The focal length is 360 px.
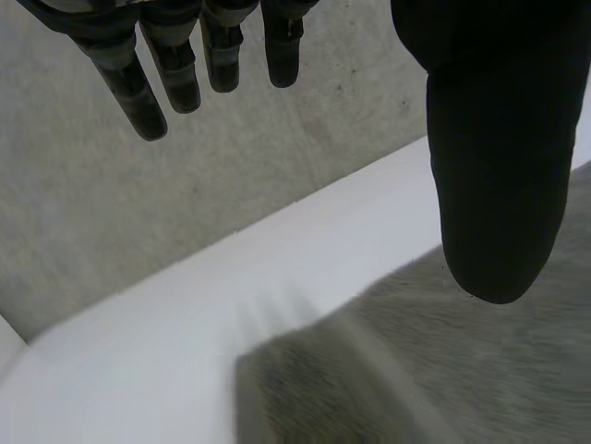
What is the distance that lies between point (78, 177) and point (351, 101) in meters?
0.475

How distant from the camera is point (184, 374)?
400mm

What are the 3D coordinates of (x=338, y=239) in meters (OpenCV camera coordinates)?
(0.061, 0.020, 0.524)

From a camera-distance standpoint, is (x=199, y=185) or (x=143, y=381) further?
(x=199, y=185)

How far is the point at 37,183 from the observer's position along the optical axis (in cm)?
54.6

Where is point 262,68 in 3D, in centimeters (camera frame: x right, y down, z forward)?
(-5.6, -26.0, 60.2)

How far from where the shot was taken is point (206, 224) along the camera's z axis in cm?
63.8

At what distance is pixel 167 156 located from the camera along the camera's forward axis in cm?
59.3

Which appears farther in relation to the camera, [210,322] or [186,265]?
[186,265]

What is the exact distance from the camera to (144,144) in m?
0.578

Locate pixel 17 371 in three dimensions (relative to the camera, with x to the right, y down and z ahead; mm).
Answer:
(-394, 206, 507)

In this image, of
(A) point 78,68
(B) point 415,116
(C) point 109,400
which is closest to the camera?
(C) point 109,400

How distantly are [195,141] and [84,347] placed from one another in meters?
0.349

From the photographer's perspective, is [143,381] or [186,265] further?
[186,265]

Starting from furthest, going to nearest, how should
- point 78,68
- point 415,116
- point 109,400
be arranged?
point 415,116, point 78,68, point 109,400

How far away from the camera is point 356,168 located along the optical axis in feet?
2.278

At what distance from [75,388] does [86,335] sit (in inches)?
4.26

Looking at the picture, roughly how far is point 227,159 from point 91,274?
0.297 m

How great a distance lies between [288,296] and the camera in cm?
45.9

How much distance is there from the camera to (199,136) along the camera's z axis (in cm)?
60.0

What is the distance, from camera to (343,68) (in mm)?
643

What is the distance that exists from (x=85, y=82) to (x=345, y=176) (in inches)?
17.81

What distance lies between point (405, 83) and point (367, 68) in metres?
0.086
